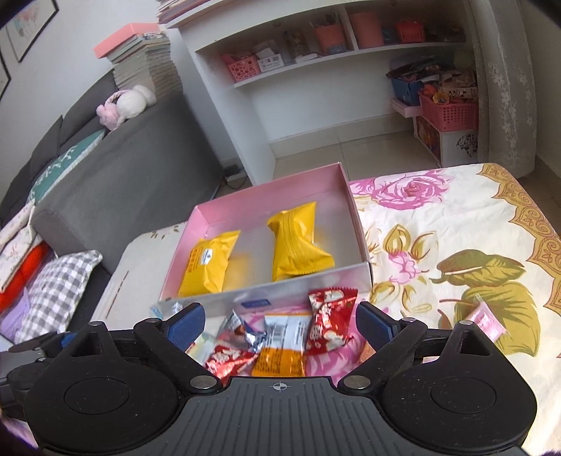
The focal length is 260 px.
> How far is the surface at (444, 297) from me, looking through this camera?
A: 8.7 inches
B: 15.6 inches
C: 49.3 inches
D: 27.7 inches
A
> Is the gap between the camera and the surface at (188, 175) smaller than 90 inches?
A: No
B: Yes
B
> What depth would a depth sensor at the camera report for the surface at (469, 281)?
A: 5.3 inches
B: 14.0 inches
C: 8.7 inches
C
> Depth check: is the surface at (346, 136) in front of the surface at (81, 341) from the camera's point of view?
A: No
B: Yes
A
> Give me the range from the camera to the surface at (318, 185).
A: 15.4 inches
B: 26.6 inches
A
